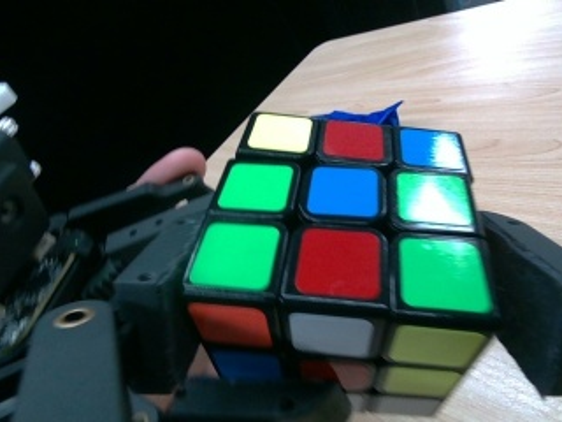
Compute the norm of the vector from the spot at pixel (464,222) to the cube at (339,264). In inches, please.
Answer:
1.1
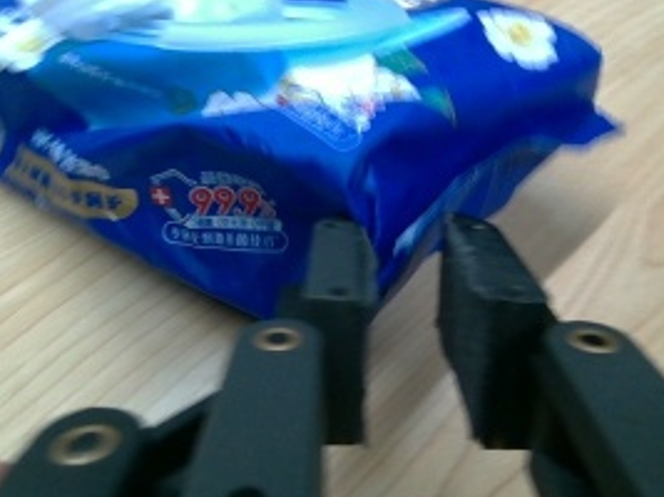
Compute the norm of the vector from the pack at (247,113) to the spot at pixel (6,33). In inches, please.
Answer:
3.4
